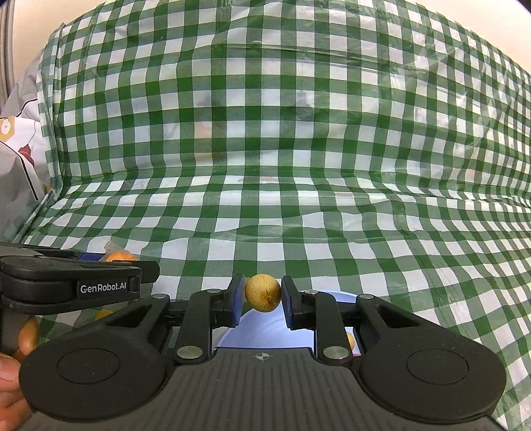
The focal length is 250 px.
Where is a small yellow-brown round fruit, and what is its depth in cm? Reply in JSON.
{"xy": [262, 289], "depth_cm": 13.1}
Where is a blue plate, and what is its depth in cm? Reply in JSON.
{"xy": [259, 330], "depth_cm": 21.5}
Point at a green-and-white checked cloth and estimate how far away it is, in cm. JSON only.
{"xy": [349, 146], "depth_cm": 43.3}
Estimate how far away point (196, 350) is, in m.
0.06
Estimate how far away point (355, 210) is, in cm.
36.6
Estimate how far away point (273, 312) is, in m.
0.23
